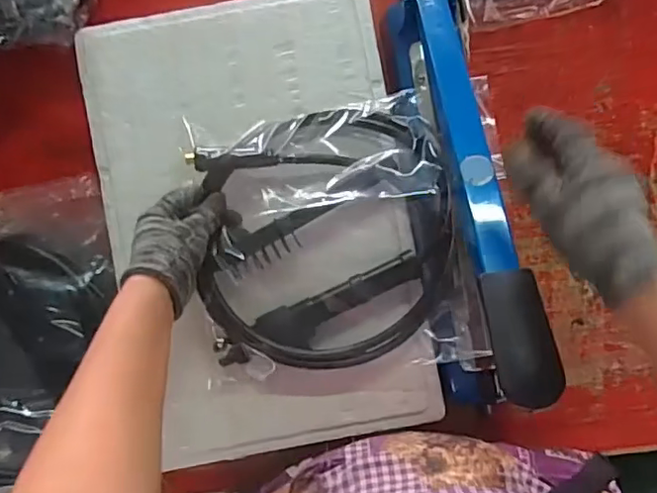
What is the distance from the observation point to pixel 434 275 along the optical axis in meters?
0.526

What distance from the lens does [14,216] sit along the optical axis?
0.587m

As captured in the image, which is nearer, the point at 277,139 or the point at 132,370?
the point at 132,370

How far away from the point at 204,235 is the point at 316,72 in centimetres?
19.1

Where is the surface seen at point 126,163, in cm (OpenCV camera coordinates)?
(-19.0, -7.8, 55.6)

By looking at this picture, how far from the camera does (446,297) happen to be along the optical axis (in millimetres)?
531

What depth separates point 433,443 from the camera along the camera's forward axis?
0.471 metres

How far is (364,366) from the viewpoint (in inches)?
21.05

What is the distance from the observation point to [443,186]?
50.9 cm

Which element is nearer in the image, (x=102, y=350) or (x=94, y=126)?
(x=102, y=350)

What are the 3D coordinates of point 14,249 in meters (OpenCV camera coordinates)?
(-0.296, 0.003, 0.562)

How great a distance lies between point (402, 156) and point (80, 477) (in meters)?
0.350

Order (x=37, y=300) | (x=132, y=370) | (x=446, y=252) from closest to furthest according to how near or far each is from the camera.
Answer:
(x=132, y=370) < (x=446, y=252) < (x=37, y=300)

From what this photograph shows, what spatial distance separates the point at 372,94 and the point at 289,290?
201 mm

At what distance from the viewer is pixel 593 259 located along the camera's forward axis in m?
0.333

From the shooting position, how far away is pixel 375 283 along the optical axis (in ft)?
1.695

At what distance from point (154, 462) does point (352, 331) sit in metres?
0.212

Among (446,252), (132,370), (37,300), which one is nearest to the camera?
(132,370)

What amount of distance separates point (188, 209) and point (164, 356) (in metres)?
0.144

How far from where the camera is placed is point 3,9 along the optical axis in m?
0.561

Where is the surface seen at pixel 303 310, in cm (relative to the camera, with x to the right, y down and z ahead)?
(-2.2, 5.8, 52.7)

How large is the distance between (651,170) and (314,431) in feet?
1.436

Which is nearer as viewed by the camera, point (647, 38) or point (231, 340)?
point (231, 340)
